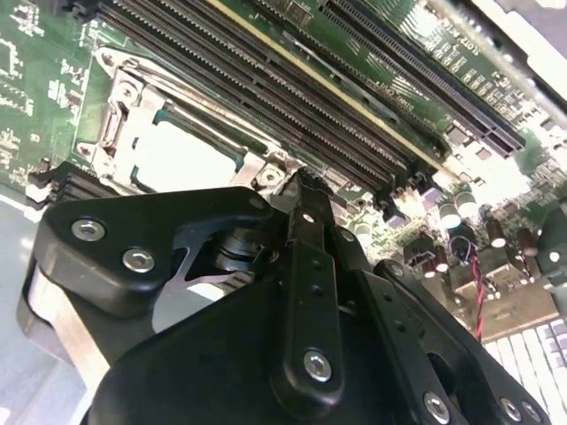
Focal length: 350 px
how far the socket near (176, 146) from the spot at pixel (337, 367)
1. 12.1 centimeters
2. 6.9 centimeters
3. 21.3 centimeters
1.
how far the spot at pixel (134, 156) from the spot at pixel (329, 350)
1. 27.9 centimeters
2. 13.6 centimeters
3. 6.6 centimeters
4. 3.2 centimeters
2.
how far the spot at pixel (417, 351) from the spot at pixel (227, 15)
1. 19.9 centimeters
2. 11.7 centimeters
2.
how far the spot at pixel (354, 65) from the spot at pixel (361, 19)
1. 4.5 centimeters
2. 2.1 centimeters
2.
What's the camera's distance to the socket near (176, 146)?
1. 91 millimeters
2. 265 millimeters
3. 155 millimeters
3.
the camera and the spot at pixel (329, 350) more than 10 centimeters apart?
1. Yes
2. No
2.
